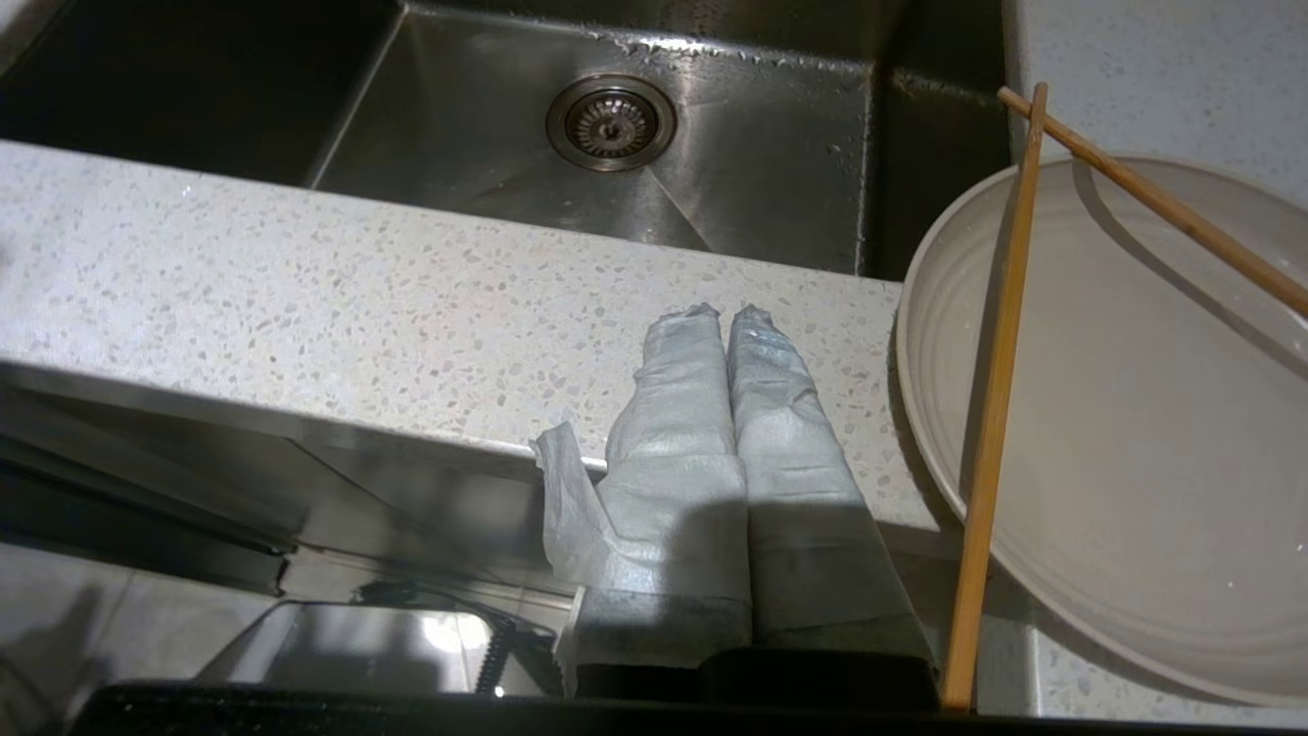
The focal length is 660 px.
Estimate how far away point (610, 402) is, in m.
0.228
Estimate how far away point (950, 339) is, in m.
0.239
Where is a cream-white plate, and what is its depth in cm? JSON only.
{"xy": [1151, 522], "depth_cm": 21.3}
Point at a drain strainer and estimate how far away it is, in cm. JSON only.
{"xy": [610, 124], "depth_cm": 59.5}
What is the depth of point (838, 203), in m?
0.555
